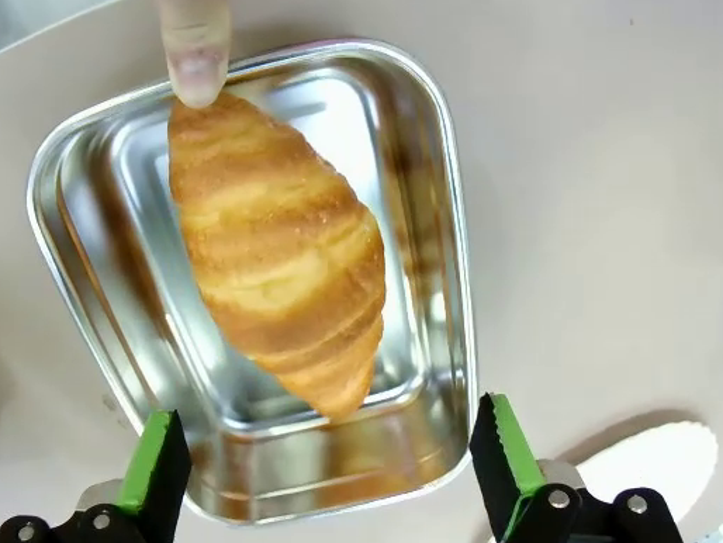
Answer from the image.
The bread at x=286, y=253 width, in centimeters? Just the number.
6.4

